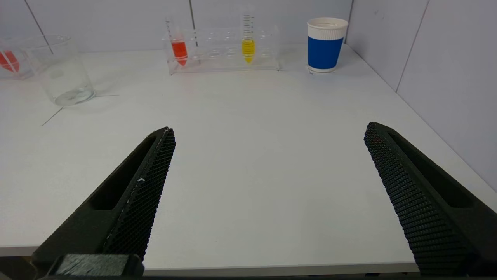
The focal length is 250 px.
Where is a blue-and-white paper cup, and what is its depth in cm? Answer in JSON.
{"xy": [327, 28], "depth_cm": 45.7}
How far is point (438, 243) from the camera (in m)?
0.074
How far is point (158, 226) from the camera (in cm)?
24.7
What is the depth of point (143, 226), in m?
0.088
